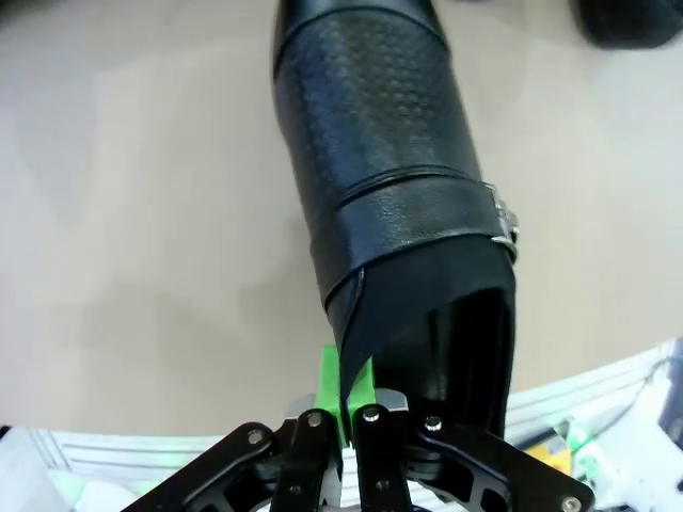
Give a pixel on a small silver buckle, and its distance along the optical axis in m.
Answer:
(504, 226), 0.120 m

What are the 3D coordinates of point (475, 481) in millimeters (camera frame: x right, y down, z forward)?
(34, 57, 85)

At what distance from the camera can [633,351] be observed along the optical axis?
29.6cm

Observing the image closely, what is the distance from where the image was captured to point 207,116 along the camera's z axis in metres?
0.209

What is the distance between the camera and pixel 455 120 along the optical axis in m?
0.128

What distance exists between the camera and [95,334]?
0.243m

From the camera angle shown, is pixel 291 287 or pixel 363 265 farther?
pixel 291 287

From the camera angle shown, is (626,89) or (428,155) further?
(626,89)

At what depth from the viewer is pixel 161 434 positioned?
27.2 centimetres

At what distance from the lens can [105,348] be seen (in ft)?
0.808

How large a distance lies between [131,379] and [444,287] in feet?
0.837

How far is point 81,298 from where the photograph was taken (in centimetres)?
23.4

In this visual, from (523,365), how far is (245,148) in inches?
10.22

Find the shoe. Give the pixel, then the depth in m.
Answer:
(395, 213), 0.110 m

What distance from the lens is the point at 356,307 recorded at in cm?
11.2

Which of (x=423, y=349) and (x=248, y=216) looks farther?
(x=248, y=216)

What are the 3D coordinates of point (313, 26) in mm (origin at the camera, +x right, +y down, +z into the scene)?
(-12, -89, 127)

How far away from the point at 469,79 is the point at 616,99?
0.129m

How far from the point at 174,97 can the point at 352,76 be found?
0.138 meters
